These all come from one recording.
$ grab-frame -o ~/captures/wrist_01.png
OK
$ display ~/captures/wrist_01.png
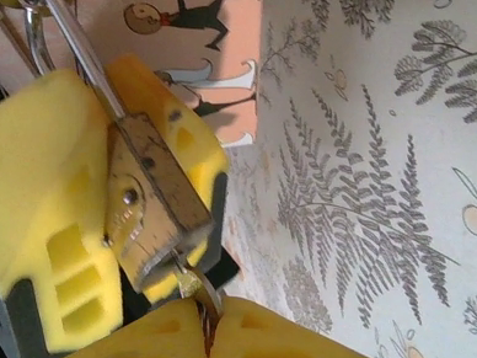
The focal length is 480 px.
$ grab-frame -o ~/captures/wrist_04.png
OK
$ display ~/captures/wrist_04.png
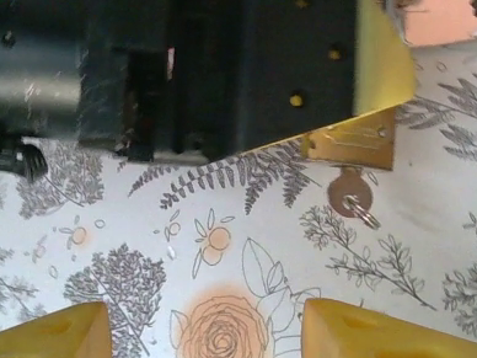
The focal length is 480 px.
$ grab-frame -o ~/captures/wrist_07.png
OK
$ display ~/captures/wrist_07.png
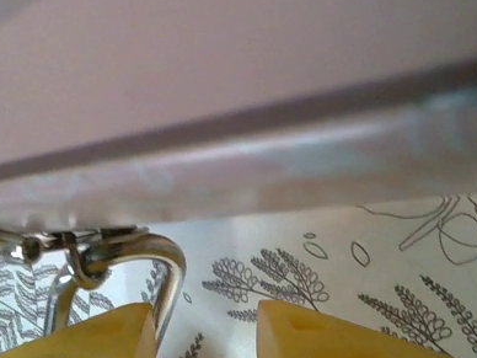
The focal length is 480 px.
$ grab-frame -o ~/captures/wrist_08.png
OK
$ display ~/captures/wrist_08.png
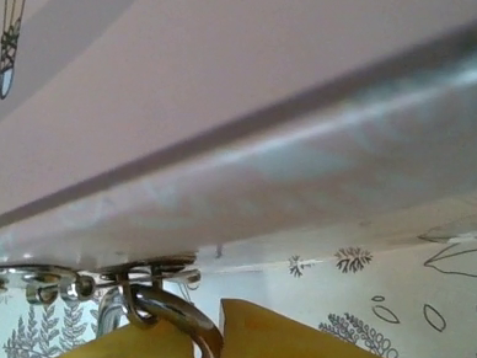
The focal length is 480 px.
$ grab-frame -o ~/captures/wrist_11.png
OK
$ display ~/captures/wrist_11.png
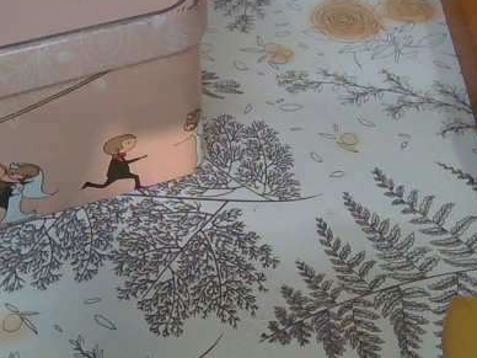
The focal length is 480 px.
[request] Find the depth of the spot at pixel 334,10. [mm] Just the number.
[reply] 285
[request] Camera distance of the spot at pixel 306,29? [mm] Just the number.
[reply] 273
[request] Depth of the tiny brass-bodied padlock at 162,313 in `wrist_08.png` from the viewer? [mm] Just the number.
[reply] 84
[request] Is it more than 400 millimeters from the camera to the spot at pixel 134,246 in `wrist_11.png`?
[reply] Nope.
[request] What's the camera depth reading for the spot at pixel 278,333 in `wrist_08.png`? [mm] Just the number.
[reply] 78
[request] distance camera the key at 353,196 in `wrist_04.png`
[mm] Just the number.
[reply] 204
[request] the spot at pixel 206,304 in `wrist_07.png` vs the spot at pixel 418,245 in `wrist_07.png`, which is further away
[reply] spot at pixel 206,304 in `wrist_07.png`
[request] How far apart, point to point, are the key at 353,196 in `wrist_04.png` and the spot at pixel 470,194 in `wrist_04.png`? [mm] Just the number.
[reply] 43
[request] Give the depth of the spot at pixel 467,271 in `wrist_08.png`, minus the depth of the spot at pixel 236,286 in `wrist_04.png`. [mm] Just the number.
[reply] -107
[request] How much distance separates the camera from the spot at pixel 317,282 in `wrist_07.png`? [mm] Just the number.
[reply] 113
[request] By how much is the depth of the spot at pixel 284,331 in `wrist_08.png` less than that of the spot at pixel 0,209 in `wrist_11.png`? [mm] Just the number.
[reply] 101
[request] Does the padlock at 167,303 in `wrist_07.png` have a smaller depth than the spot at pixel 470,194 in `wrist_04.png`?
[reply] Yep.
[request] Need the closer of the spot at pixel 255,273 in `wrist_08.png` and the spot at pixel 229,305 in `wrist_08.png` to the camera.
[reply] spot at pixel 229,305 in `wrist_08.png`
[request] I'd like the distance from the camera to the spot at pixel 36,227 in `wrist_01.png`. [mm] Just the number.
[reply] 83
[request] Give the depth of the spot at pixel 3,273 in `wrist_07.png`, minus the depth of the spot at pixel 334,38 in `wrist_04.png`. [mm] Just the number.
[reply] 46
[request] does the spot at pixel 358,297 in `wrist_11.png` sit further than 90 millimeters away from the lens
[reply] Yep.
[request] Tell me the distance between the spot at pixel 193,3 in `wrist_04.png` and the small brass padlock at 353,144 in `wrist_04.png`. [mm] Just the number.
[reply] 67
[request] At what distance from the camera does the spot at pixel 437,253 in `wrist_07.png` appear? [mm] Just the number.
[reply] 101
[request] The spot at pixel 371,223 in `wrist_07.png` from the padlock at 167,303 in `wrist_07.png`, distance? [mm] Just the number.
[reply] 59
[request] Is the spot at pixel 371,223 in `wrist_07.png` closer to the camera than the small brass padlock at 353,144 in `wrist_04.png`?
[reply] Yep.
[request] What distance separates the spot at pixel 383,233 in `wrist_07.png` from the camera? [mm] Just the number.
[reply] 106
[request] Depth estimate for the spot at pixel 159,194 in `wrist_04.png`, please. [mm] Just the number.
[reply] 241
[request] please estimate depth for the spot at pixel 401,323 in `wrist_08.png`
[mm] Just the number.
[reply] 107
